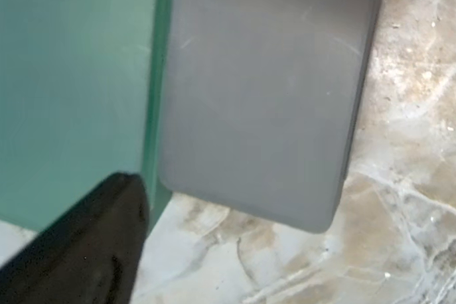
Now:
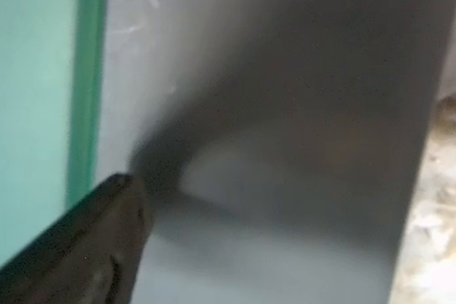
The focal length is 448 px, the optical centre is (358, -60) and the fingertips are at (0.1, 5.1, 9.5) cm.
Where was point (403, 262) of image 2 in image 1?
[375, 105]
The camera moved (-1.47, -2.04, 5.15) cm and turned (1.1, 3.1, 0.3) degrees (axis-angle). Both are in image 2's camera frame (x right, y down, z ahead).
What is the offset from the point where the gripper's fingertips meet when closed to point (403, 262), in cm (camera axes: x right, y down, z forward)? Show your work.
In image 1: (375, 105)
Lens distortion: small
Corrected for the turn = (375, 105) rotated by (-1.1, -3.1, -0.3) degrees = (352, 115)
Shift in y = 115 - 262 = -147 px
Pixels from centre = 115 - (-60) = 175 px
Depth = (focal length × move down - pixels from centre × move ahead) / shift = (448 × (-2.04) - 175 × 5.15) / (-147) = (-913.92 - 901.25) / (-147) = -1815.17 / (-147) = 12.3 cm
Right of the camera ≈ 1.3 cm
Down from the camera ≈ 8.2 cm
Offset = (right, down, depth) - fingertips = (1.3, 8.2, 12.3) - (0.1, 5.1, 9.5) = (1.2, 3.1, 2.8) cm
Between the fingers? no
